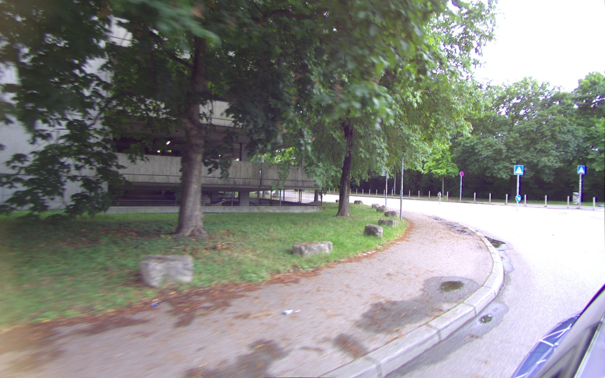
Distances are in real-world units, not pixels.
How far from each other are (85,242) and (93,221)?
2.54 meters

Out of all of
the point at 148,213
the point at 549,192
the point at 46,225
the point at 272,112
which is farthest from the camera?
the point at 549,192

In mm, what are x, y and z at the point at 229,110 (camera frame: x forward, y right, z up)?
(5955, -1311, 1369)

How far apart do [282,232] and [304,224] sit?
6.40ft

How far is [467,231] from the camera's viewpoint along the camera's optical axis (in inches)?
417

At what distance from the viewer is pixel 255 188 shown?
19208 mm

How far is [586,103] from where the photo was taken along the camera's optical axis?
32.3 m

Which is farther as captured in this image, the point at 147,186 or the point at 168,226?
the point at 147,186

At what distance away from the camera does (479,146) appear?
106 ft

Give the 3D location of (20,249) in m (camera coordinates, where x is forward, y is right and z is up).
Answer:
(5.43, -4.83, -1.07)

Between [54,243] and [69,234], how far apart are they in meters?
0.82

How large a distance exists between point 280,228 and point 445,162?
3029 centimetres

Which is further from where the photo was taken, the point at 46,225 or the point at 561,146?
the point at 561,146

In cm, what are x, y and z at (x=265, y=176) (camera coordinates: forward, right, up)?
(1676, -178, 45)

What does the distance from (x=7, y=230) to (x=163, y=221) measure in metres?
3.35

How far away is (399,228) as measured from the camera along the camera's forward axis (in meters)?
9.54

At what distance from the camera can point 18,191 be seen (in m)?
6.46

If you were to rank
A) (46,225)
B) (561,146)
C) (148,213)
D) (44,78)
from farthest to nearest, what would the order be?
(561,146) → (148,213) → (46,225) → (44,78)

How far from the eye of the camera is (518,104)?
31914mm

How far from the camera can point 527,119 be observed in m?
30.9

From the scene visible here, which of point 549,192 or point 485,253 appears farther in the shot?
point 549,192

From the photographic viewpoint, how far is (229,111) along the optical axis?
596cm

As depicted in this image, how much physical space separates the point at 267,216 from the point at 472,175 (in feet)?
135
